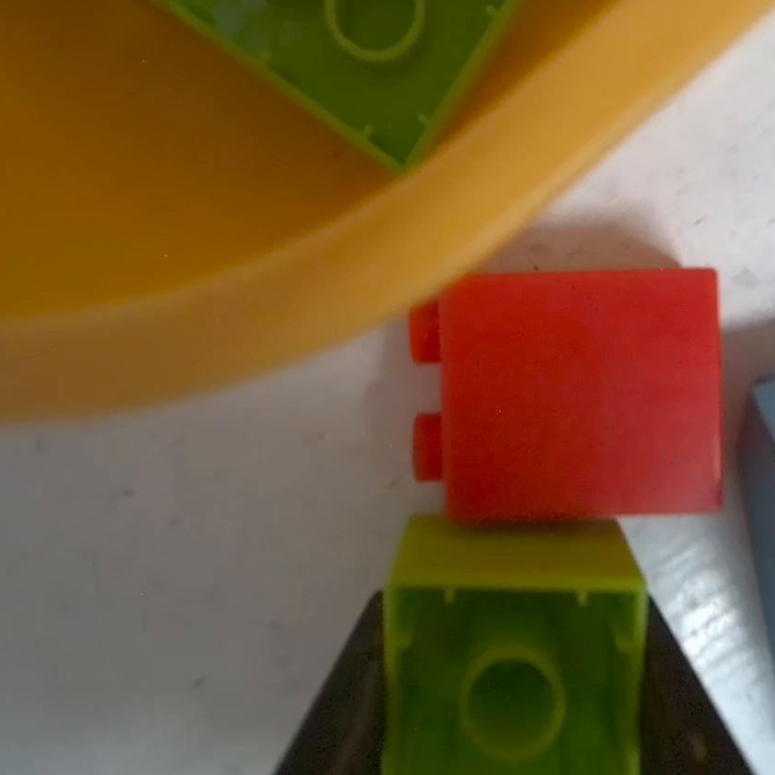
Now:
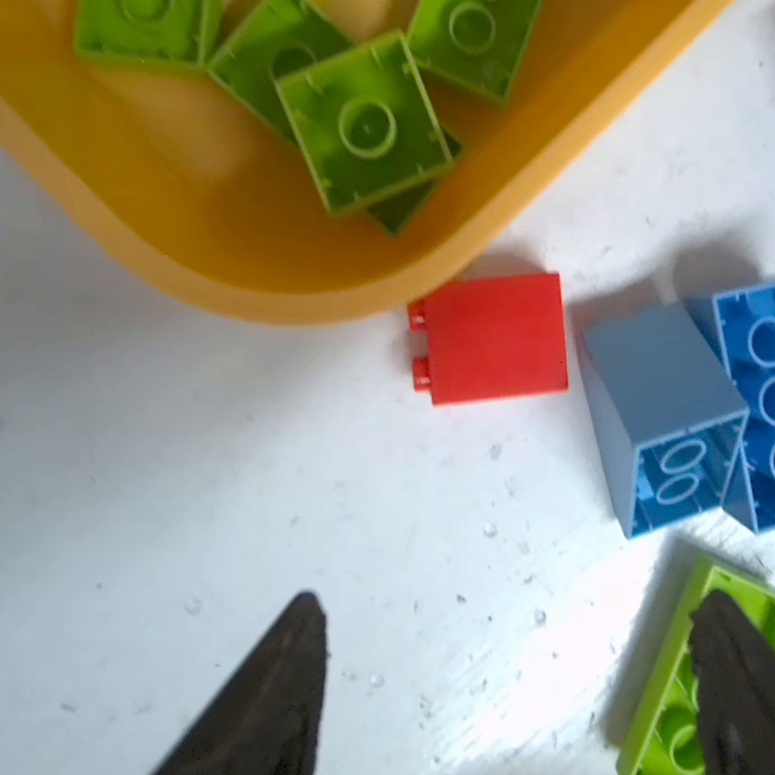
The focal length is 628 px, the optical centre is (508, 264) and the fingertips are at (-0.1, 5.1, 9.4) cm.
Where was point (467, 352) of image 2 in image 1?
[518, 419]
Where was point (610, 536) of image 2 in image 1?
[774, 762]
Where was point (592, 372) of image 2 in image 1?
[774, 478]
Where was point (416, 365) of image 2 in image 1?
[420, 427]
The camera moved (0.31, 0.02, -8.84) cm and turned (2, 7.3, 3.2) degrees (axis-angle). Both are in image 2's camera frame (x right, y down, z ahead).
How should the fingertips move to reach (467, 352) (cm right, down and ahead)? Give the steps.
Match in image 1: (518, 419)
Lens distortion: small
Corrected for the turn = (518, 419) rotated by (-2, -7.3, -3.2) degrees = (447, 445)
Parallax in y = 445 - 352 = 93 px
Pixels from centre = 445 - 264 = 181 px
Depth = (focal length · move down - pixels from centre · move ahead) / parallax = (628 · 0.02 - 181 · (-8.84)) / 93 = (12.56 - (-1600.04)) / 93 = 1612.6 / 93 = 17.3 cm
Right of the camera = (x - centre x) · depth / focal length = (467 - 508) · 17.3 / 628 = -1.1 cm
Down from the camera = (y - centre y) · depth / focal length = (352 - 264) · 17.3 / 628 = 2.4 cm
Offset = (right, down, depth) - fingertips = (-1.1, 2.4, 17.3) - (-0.1, 5.1, 9.4) = (-1.0, -2.7, 7.9) cm
If I closed now, would that point be between the fingertips? no
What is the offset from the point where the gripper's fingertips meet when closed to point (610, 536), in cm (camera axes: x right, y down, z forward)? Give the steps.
Match in image 1: (774, 762)
Lens distortion: small
Corrected for the turn = (774, 762) rotated by (-2, -7.3, -3.2) degrees = (717, 760)
Parallax in y = 760 - 536 = 224 px
Pixels from centre = 760 - 264 = 496 px
Depth = (focal length · move down - pixels from centre · move ahead) / parallax = (628 · 0.02 - 496 · (-8.84)) / 224 = (12.56 - (-4384.64)) / 224 = 4397.2 / 224 = 19.6 cm
Right of the camera ≈ 3.2 cm
Down from the camera ≈ 8.0 cm
Offset = (right, down, depth) - fingertips = (3.2, 8.0, 19.6) - (-0.1, 5.1, 9.4) = (3.3, 2.9, 10.2) cm
If I closed now, would that point be between the fingertips? no
